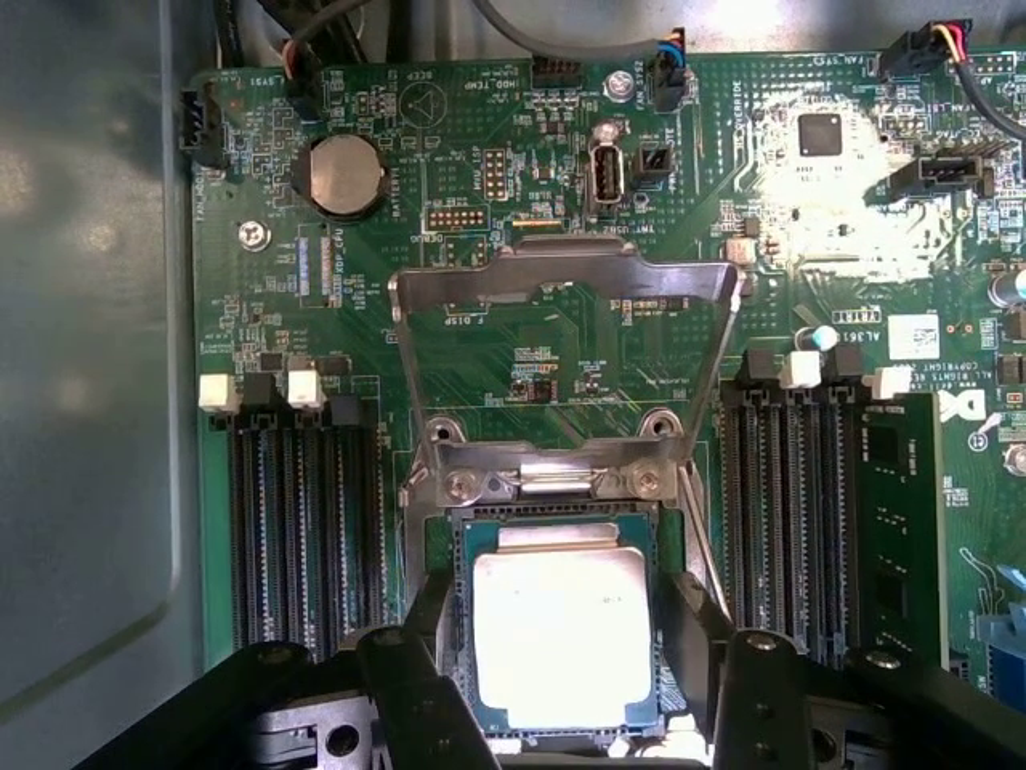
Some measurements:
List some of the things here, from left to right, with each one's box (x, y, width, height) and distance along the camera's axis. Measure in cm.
- green motherboard: [192, 53, 834, 637]; 16.3 cm
- silver screw: [237, 220, 34, 32]; 16.2 cm
- black RAM slot: [258, 430, 34, 210]; 15.9 cm
- black RAM slot: [281, 428, 27, 217]; 15.8 cm
- metal CPU socket bracket: [388, 236, 353, 364]; 15.8 cm
- silver screw: [446, 470, 35, 34]; 15.7 cm
- silver screw: [592, 120, 28, 24]; 15.0 cm
- silver screw: [604, 71, 32, 32]; 16.1 cm
- black RAM slot: [721, 409, 29, 218]; 15.9 cm
- black RAM slot: [742, 407, 26, 222]; 15.9 cm
- black RAM slot: [761, 404, 28, 225]; 15.8 cm
- black RAM slot: [782, 404, 28, 246]; 15.8 cm
- cylindrical capacitor: [795, 326, 45, 27]; 15.6 cm
- black square chip: [798, 114, 45, 43]; 16.3 cm
- black RAM slot: [802, 404, 24, 257]; 15.7 cm
- cylindrical capacitor: [989, 270, 37, 38]; 16.0 cm
- silver screw: [1004, 444, 22, 32]; 16.2 cm

